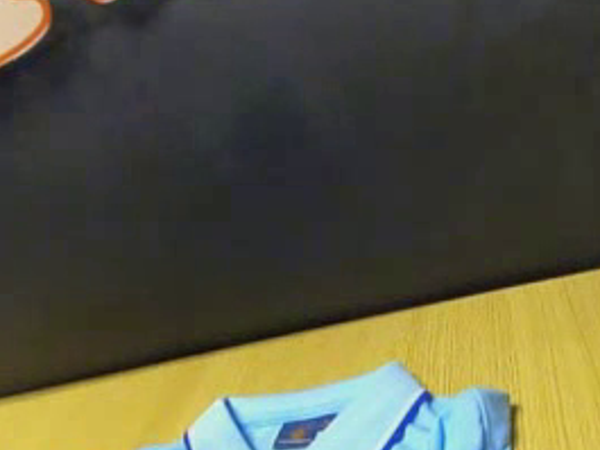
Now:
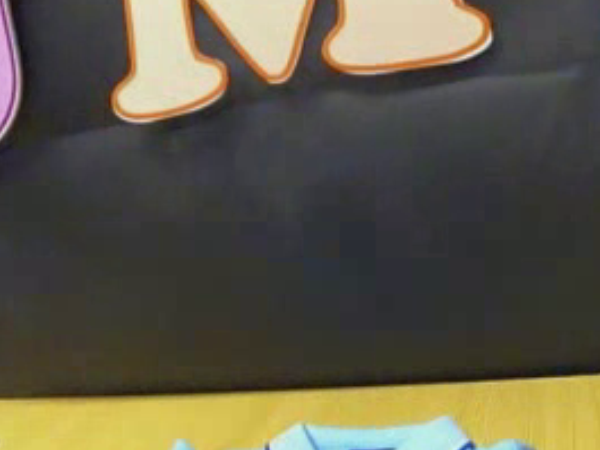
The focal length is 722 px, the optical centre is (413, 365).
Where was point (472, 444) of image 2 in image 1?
[428, 395]
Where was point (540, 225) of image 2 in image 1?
[465, 110]
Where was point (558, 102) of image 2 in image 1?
out of view
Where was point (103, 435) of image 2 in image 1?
[18, 444]
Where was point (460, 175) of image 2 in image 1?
[354, 65]
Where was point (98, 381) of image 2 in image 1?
[7, 379]
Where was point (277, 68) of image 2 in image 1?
out of view
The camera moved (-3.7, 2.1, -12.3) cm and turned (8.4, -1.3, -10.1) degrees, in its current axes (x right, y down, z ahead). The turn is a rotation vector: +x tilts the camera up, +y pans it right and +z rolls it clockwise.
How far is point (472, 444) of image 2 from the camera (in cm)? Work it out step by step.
Same point in image 1: (428, 395)
Lens distortion: too large to triangulate
Depth ~ 58.3 cm
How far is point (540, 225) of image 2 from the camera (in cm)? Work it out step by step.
Same point in image 1: (465, 110)
Lens distortion: too large to triangulate
Depth ~ 63.9 cm
